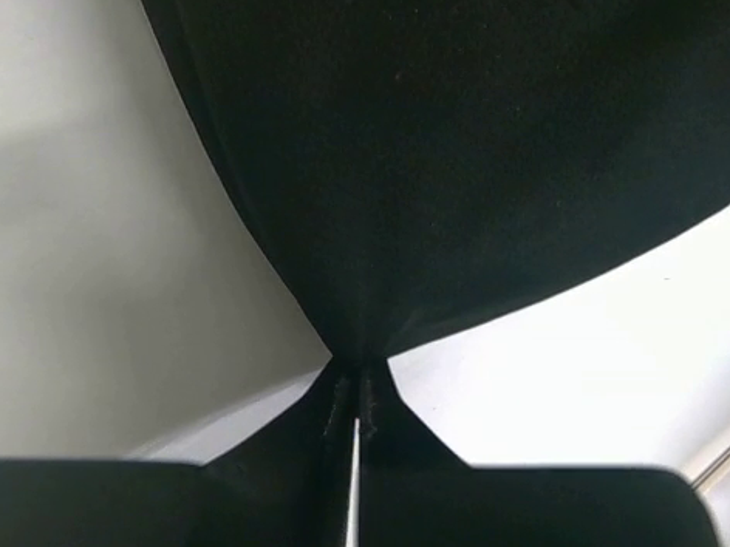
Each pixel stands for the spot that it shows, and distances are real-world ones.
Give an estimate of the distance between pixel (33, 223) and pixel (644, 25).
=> 147 millimeters
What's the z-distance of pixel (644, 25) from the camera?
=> 153 millimeters or so.
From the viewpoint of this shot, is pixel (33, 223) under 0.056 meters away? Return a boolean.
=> false
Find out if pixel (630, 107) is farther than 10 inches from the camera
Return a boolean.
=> false
